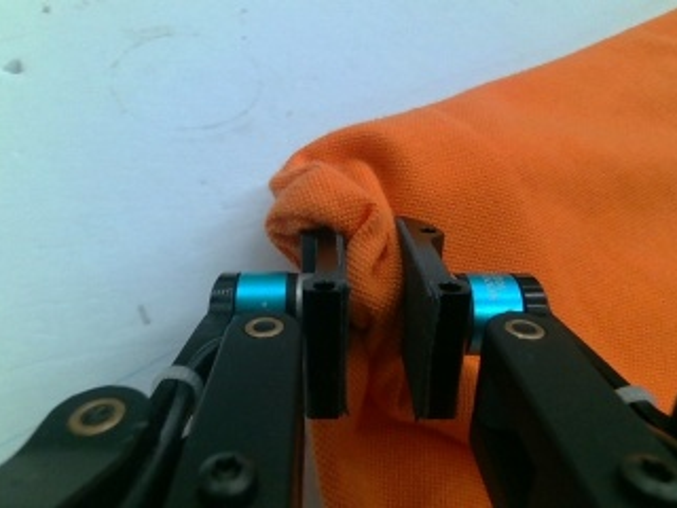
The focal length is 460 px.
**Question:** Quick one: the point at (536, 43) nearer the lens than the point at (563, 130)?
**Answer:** Nope.

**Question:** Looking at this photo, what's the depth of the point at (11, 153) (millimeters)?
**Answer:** 125 mm.

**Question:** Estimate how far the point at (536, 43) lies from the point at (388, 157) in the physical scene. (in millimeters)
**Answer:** 141 mm.

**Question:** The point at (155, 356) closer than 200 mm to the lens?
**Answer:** Yep.

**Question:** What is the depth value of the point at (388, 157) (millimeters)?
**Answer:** 112 mm.

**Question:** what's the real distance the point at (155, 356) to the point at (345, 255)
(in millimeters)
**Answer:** 49 mm.

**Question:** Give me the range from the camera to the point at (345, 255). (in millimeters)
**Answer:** 93 mm.

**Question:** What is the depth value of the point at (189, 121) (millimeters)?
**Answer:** 144 mm.

